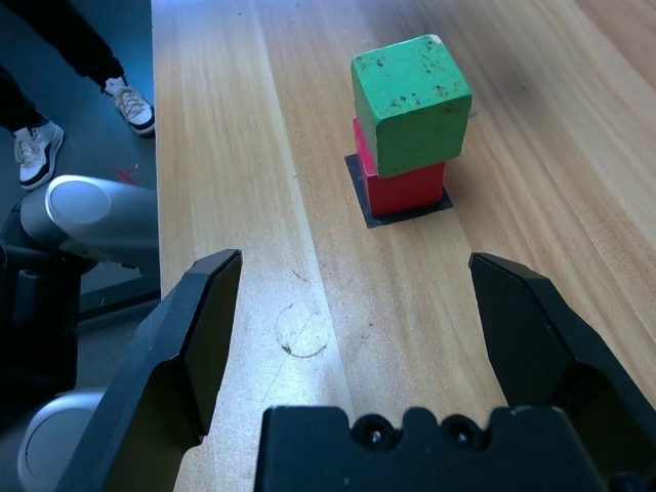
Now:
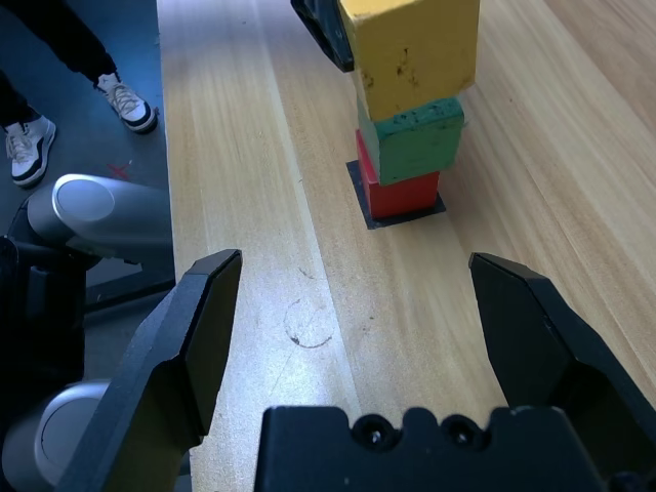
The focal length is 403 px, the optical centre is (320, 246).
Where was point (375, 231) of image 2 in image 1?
[375, 229]
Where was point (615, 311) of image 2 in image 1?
[645, 317]
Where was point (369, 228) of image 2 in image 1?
[369, 226]
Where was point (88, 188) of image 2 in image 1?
[83, 189]
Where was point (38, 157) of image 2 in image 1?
[46, 162]
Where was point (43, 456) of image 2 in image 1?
[26, 470]
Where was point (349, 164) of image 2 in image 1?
[347, 158]
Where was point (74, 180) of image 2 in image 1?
[69, 182]
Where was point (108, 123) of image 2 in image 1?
[115, 127]
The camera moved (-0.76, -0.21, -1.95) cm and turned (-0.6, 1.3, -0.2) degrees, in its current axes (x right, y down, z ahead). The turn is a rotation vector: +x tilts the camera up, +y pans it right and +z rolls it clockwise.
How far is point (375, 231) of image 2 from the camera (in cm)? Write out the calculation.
In image 1: (375, 229)
Lens distortion: small
Corrected for the turn = (375, 229) rotated by (0.6, -1.3, 0.2) degrees = (366, 225)
Shift in x = 366 − 375 = -9 px, too small to triangulate
Depth by eye ≈ 24.4 cm
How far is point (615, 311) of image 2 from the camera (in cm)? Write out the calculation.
In image 1: (645, 317)
Lens distortion: too large to triangulate
Depth by eye ≈ 20.3 cm
